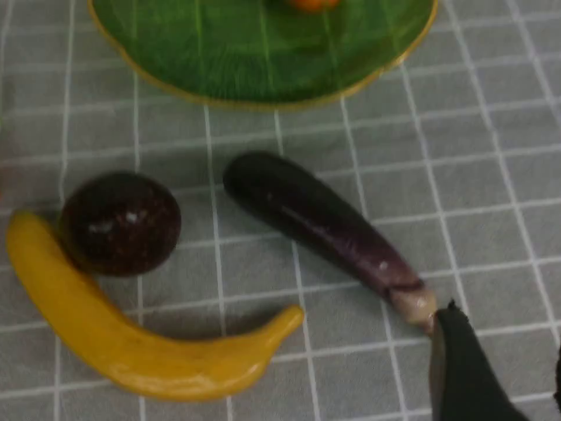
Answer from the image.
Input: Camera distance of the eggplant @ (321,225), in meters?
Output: 0.297 m.
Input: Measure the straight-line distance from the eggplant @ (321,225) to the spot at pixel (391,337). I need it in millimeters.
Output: 77 mm.
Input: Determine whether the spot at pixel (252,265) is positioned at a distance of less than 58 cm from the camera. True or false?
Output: True.
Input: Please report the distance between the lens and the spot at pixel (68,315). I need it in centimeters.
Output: 28.8 cm.
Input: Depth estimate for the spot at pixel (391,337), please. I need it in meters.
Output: 0.303 m.
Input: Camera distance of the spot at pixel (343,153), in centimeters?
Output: 35.4 cm.
